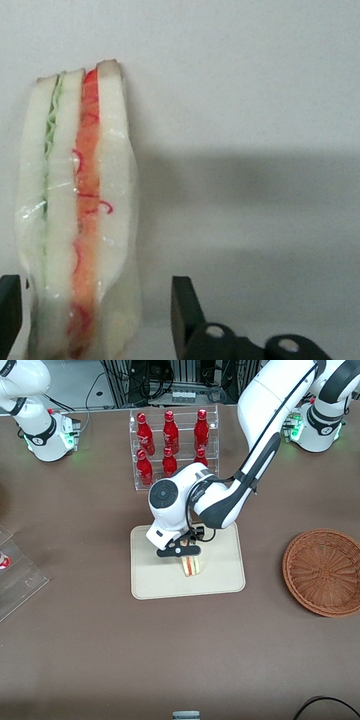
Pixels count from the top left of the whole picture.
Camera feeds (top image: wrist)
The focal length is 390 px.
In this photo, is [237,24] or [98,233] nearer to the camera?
[98,233]

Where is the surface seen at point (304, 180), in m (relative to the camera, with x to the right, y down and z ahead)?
(0.066, 0.000, 0.222)

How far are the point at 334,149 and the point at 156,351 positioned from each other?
0.156m

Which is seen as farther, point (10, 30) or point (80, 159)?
point (10, 30)

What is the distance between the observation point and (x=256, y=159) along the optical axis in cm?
21.8

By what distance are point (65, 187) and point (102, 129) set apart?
31 mm

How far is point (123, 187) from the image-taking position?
162mm

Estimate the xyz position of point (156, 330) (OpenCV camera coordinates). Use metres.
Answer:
(-0.015, 0.091, 0.241)

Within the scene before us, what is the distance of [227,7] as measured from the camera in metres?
0.200

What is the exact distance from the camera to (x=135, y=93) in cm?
20.8

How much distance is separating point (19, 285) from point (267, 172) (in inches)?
5.44

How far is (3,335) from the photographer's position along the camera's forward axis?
0.127 metres

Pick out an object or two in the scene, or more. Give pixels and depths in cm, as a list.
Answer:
- tray (287, 69): 20.8 cm
- sandwich (79, 222): 15.6 cm

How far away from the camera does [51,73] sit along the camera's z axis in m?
0.204

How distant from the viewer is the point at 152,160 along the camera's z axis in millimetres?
217

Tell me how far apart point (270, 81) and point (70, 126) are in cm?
10.6

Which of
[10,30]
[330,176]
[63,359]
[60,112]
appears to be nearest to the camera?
[63,359]

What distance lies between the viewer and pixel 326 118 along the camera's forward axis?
8.43 inches
